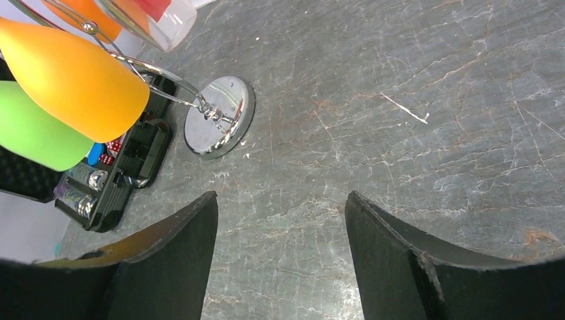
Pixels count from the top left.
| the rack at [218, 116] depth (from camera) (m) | 0.479 |
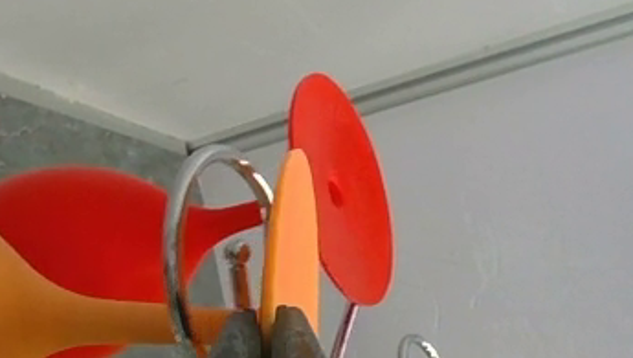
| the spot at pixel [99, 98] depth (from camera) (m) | 0.795 |
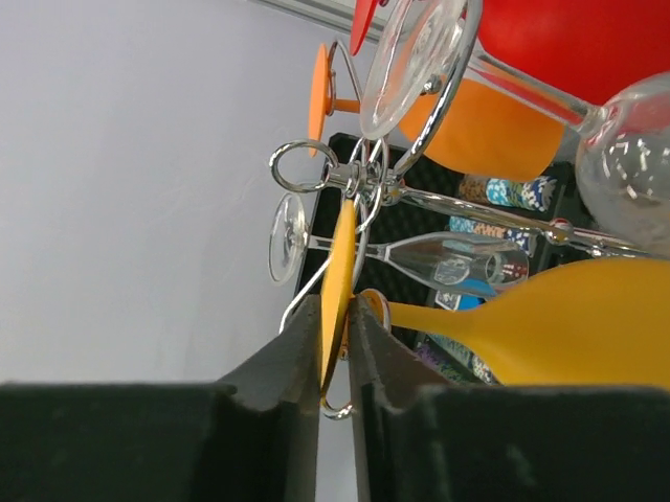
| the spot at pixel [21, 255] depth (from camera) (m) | 0.649 |
